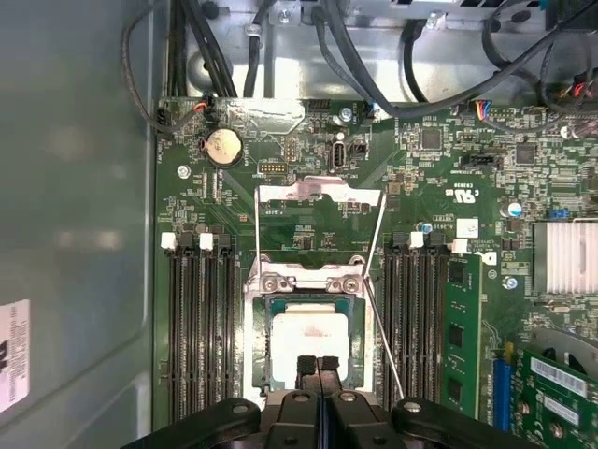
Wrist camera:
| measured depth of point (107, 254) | 0.165 m |
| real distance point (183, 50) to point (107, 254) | 0.141 m |
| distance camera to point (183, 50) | 0.231 m |
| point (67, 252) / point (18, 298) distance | 0.028 m |
